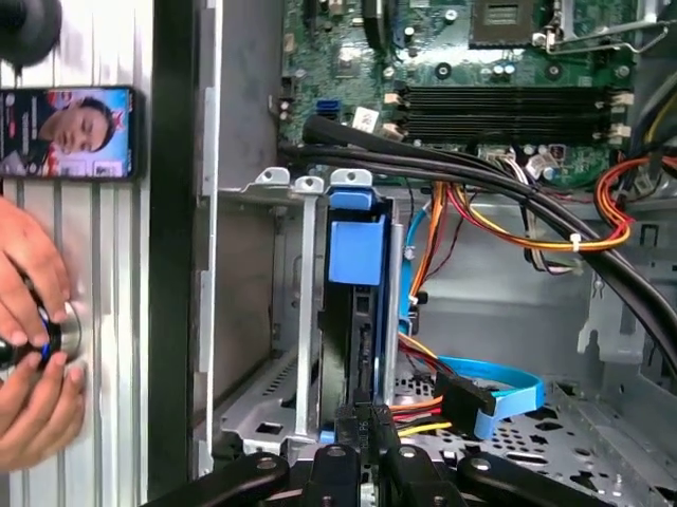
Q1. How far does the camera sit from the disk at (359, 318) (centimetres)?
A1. 18.2

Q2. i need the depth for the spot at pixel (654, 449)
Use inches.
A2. 9.1

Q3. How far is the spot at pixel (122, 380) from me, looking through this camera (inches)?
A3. 14.9

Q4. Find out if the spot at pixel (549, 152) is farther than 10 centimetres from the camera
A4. yes

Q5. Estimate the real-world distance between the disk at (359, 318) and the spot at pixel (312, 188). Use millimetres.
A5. 59

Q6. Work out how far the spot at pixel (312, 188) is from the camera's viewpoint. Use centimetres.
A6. 17.7

